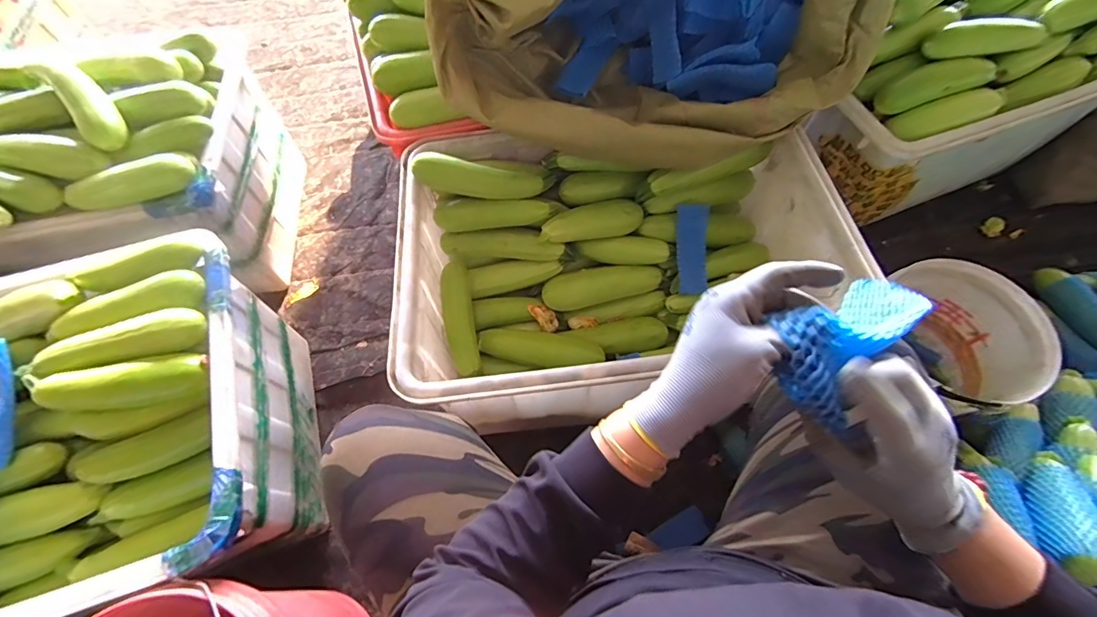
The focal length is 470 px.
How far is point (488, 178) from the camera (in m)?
0.785
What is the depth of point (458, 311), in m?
0.820
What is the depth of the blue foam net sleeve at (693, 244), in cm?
89.0
